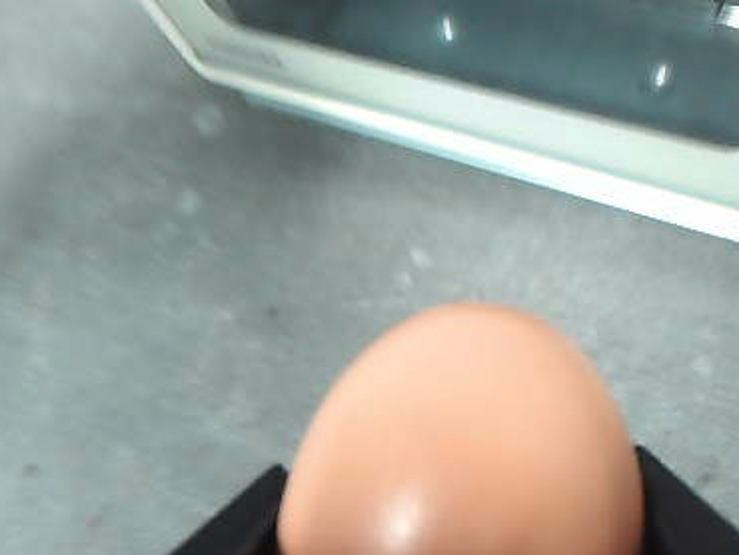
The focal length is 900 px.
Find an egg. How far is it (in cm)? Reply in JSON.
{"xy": [462, 512], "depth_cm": 8.6}
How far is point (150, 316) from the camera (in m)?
0.408
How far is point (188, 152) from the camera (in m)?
0.446
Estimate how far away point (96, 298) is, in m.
0.420
